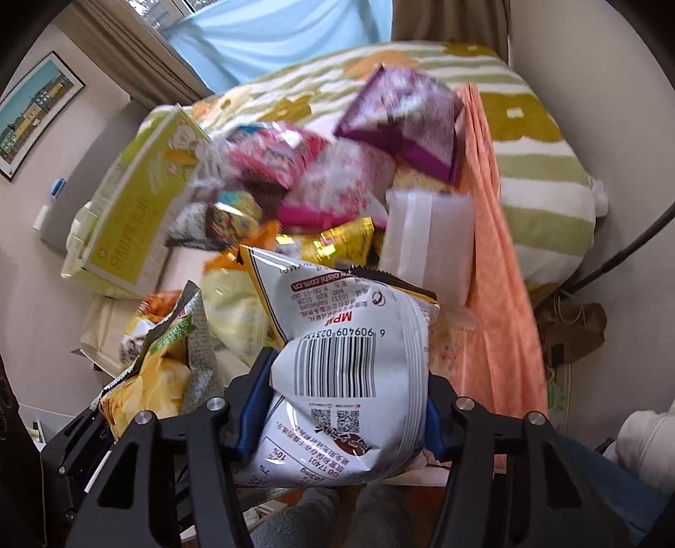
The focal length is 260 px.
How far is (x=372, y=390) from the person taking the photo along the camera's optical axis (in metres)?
0.080

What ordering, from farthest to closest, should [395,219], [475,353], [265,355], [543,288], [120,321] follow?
[543,288] > [120,321] > [395,219] > [475,353] > [265,355]

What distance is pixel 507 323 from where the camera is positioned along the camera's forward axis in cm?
11.2

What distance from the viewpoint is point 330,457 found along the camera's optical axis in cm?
7.1

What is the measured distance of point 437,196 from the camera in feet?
0.563

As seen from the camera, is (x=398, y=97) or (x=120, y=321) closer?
(x=398, y=97)

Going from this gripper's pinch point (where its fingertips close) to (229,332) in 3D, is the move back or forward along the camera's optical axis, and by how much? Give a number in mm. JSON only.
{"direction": "forward", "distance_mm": 31}

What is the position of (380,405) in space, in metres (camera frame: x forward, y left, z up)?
(0.078, -0.014, -0.039)

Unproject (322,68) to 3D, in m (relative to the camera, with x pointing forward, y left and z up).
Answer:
(0.776, 0.063, 0.901)

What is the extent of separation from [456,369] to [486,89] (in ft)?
2.552

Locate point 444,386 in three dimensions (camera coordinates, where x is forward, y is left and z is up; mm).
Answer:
(86, -40, -37)

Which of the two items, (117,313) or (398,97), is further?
(117,313)

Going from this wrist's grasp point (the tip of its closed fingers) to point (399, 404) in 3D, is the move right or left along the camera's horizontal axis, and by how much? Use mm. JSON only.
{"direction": "right", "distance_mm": 20}

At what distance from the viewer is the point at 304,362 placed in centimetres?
8.7

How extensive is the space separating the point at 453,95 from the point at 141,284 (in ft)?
1.391

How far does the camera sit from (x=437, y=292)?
0.534 feet

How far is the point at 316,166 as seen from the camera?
21.7 centimetres

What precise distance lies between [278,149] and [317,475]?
0.257 meters

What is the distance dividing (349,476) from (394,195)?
0.610 ft

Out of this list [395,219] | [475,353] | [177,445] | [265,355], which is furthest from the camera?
[395,219]

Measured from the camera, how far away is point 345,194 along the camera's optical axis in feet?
0.672

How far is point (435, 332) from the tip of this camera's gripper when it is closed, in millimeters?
84

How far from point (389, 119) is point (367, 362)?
8.28 inches

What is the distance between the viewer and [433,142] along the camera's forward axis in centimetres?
20.1

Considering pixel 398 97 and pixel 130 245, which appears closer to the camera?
pixel 398 97

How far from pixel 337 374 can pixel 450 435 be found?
0.042 metres

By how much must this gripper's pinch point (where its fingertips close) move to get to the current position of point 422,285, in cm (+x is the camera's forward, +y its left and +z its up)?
(3.5, -5.5, 3.8)
